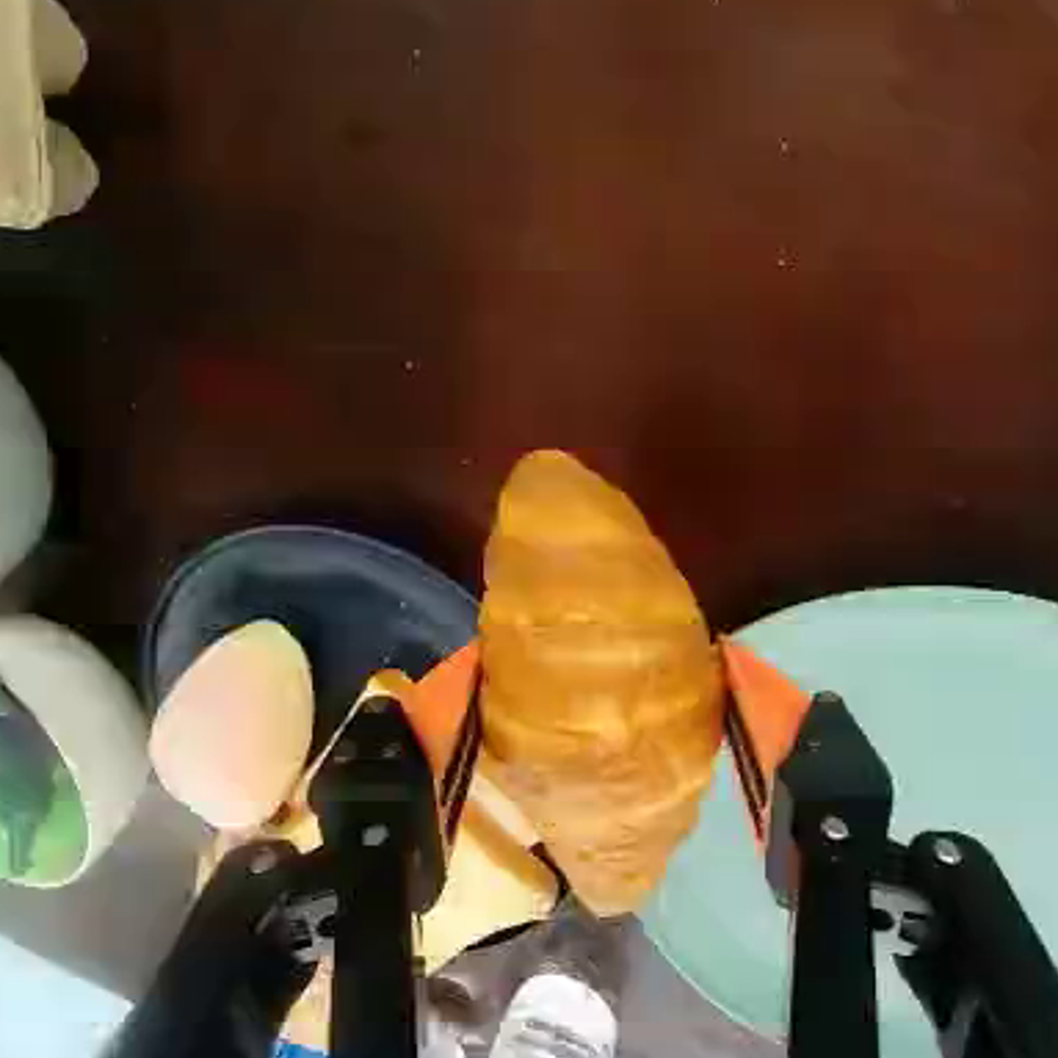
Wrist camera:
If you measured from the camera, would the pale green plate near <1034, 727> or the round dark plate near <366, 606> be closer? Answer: The pale green plate.
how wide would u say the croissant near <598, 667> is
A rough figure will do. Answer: Approximately 6 cm.
